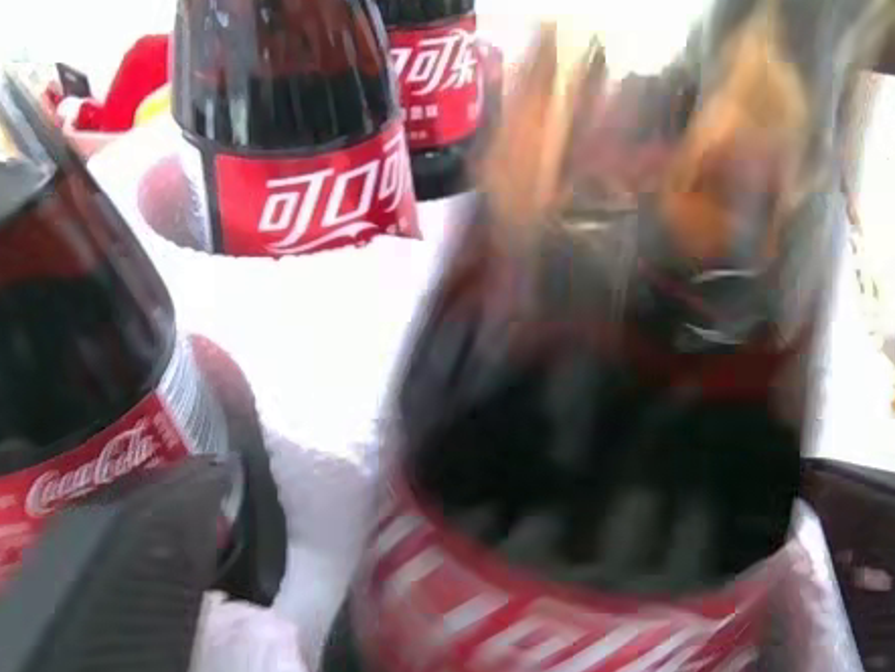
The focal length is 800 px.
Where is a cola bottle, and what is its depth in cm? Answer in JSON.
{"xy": [288, 114], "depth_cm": 16.4}
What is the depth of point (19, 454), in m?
0.10
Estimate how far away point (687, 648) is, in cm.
8.5
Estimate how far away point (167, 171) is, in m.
0.18
